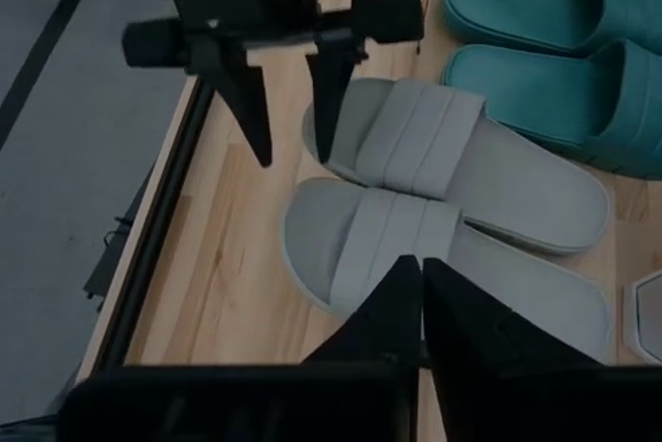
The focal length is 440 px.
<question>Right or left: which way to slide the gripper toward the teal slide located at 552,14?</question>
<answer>Looks like right.</answer>
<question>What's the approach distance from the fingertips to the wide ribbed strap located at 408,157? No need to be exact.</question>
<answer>0.22 metres along the approach axis.</answer>
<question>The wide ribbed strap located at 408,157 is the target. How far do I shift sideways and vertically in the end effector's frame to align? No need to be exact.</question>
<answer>Go 0.01 metres to the right and 0.02 metres down.</answer>
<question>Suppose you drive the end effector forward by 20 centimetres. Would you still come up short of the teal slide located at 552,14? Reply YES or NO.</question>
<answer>YES</answer>
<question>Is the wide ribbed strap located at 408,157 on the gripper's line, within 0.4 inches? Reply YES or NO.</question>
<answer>NO</answer>
